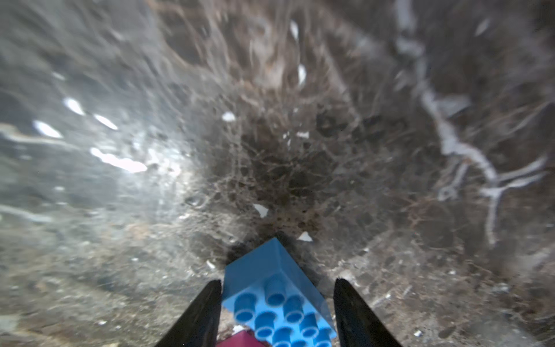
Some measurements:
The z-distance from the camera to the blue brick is 9 centimeters.
